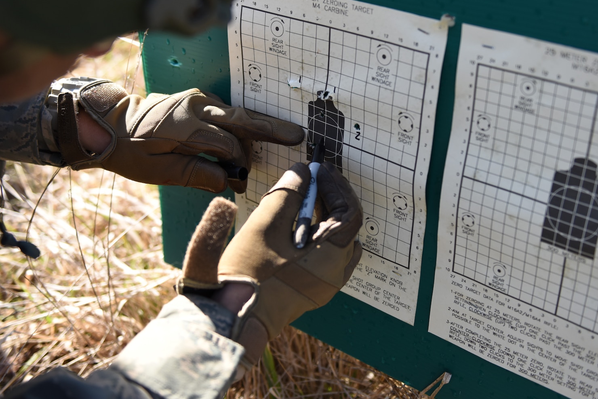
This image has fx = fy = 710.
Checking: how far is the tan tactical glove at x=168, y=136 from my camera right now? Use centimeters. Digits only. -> 57.1
